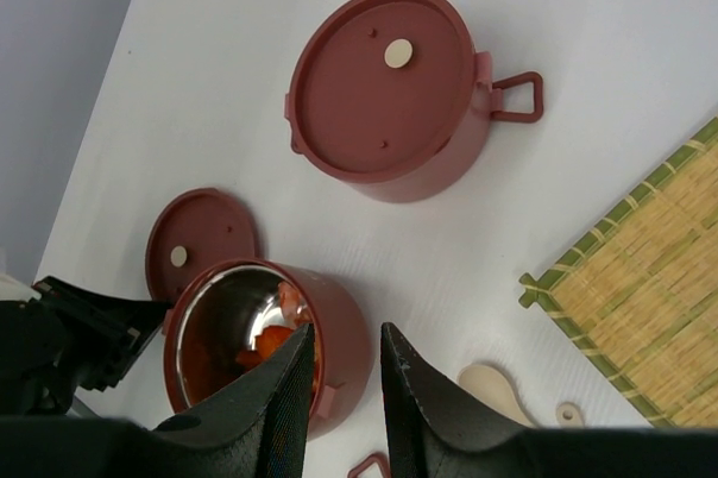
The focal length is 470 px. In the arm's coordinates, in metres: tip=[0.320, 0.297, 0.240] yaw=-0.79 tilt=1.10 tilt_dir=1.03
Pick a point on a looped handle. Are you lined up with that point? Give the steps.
Looped handle: pixel (376, 458)
Where the gripper would land, going straight down: (480, 338)
Error right in the image ~ -0.085 m
Error up in the image ~ -0.094 m
Image right, in the arm's axes = (cos(yaw), sin(yaw)) = (cos(-0.79), sin(-0.79)) = (0.704, -0.710)
Image up, in the arm's axes = (-sin(yaw), cos(yaw)) = (0.710, 0.704)
Move = error right * image right + error up * image up = -0.085 * (0.704, -0.710) + (-0.094) * (0.710, 0.704) = (-0.127, -0.006) m
Goal = tip + move = (0.320, 0.297) + (-0.127, -0.006) = (0.193, 0.291) m
Distance to move = sqrt((-0.127)**2 + (-0.006)**2) = 0.127 m
Lined up (within 0.02 m)? 0.127 >= 0.02, so no
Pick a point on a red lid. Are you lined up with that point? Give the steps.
Red lid: pixel (205, 228)
Where the gripper would land, going straight down: (480, 338)
Error right in the image ~ -0.269 m
Error up in the image ~ 0.112 m
Image right, in the arm's axes = (cos(yaw), sin(yaw)) = (cos(-0.79), sin(-0.79)) = (0.704, -0.710)
Image up, in the arm's axes = (-sin(yaw), cos(yaw)) = (0.710, 0.704)
Move = error right * image right + error up * image up = -0.269 * (0.704, -0.710) + 0.112 * (0.710, 0.704) = (-0.110, 0.270) m
Goal = tip + move = (0.320, 0.297) + (-0.110, 0.270) = (0.210, 0.567) m
Distance to move = sqrt((-0.110)**2 + 0.270**2) = 0.292 m
Lined up (within 0.02 m)? 0.292 >= 0.02, so no
